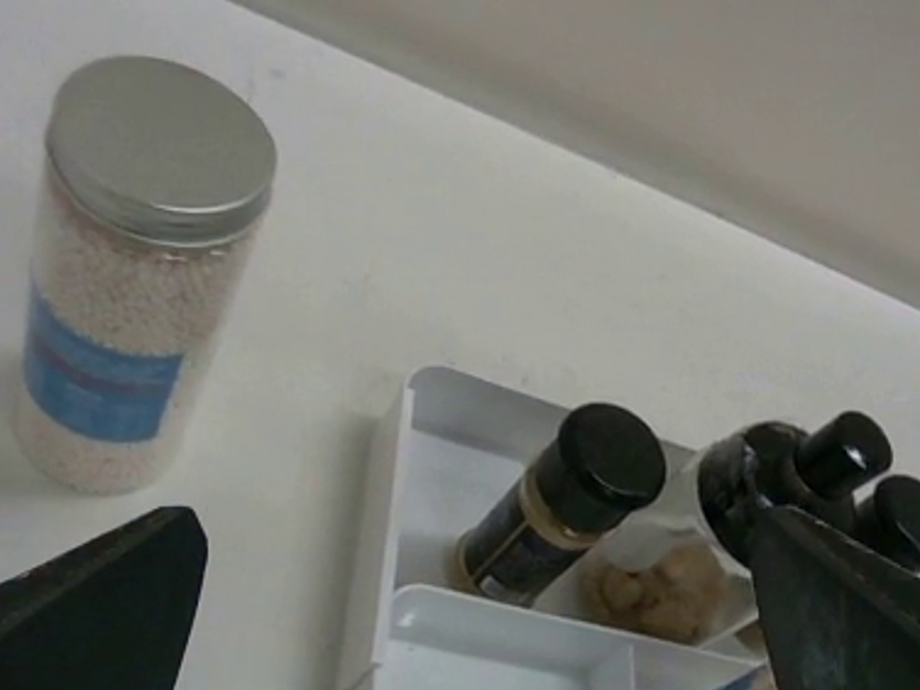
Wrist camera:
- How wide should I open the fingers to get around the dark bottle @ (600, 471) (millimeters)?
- about 33 mm
